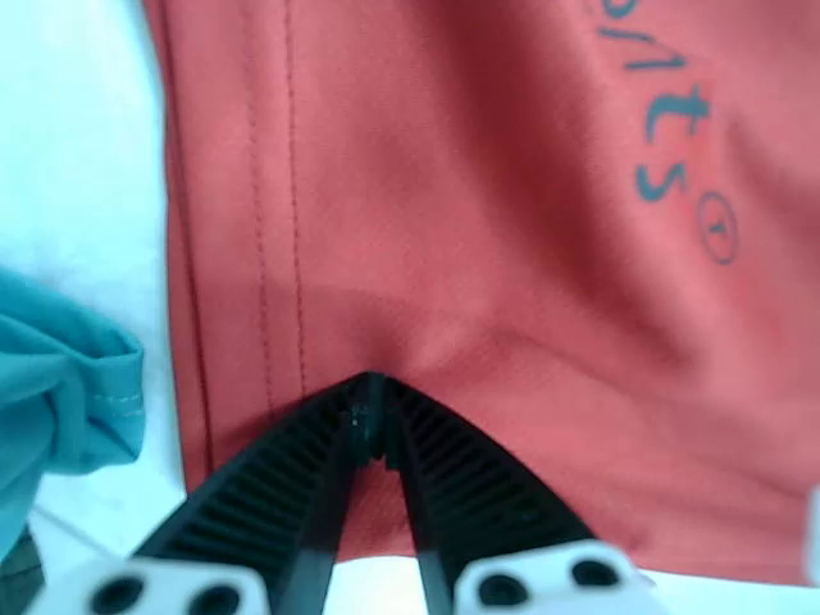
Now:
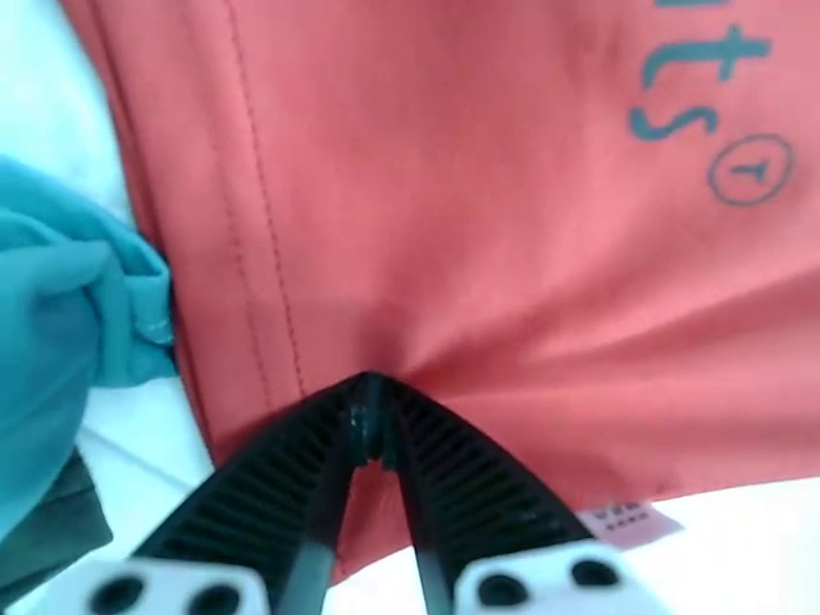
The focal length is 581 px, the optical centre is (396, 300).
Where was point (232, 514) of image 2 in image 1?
on the gripper
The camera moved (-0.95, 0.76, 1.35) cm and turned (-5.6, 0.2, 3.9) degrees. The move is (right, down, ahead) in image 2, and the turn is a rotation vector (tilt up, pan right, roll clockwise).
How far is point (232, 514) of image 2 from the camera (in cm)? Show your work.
Match in image 1: it moves with the camera, so can't triangulate
Depth by eye ≈ 8.5 cm
